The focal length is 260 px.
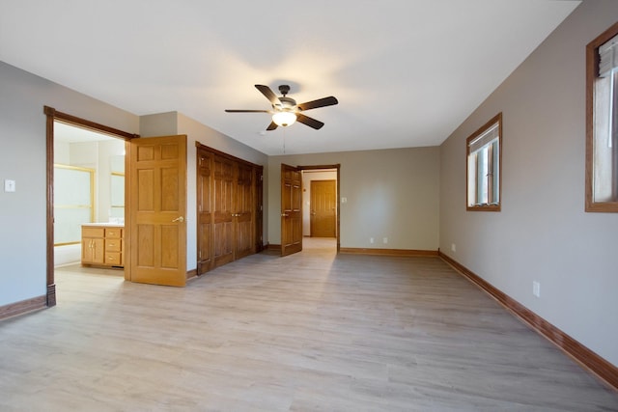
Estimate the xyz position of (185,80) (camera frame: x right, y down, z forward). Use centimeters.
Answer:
(-133, -136, 280)

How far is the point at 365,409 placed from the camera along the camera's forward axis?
1401 millimetres

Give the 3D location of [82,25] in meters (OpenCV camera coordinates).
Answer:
(-1.73, -1.38, 1.98)

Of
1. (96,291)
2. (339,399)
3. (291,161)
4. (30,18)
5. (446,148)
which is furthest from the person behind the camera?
(291,161)

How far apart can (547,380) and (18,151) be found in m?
4.81

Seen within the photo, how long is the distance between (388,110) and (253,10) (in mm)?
2387

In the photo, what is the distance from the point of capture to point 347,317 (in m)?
2.56

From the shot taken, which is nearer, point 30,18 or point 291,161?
point 30,18

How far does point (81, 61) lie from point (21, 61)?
0.57 metres

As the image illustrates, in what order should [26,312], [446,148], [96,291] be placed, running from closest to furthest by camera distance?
[26,312] < [96,291] < [446,148]

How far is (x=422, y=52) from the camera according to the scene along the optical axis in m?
2.31

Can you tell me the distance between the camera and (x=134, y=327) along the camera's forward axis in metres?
2.36

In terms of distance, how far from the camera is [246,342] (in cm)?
211

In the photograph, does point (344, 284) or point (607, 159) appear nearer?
point (607, 159)

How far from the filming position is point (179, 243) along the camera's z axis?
3549 millimetres

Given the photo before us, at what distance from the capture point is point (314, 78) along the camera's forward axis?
2768 mm

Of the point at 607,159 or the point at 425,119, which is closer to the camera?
the point at 607,159

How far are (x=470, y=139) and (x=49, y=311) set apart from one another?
5659mm

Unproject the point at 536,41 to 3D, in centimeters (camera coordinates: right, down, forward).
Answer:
(191, -138, 218)

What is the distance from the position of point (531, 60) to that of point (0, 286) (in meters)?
5.37

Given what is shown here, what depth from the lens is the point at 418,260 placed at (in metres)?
5.29

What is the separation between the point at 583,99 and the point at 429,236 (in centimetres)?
435

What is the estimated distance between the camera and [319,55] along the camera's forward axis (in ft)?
7.70
